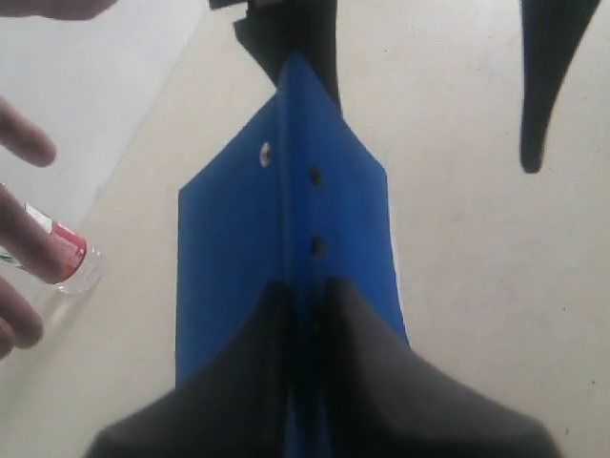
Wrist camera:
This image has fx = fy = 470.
### Tell me: the spot at <417, 27> or the spot at <602, 135>, which is nearer the camera?
the spot at <602, 135>

### Tell me the distance from the camera to the spot at <407, 166>.
496 mm

### Estimate the real-world distance between the spot at <557, 200> and the spot at <102, 319>.
495 mm

### Could you check if the spot at <137, 361> is closer to the camera than 1000 mm? Write 1 for yes and 0 for no.
1

### please estimate depth for the spot at <575, 311>
360 mm

### i need the depth for the spot at <557, 200>
413 mm

### Estimate depth: the spot at <102, 319>.
552 mm

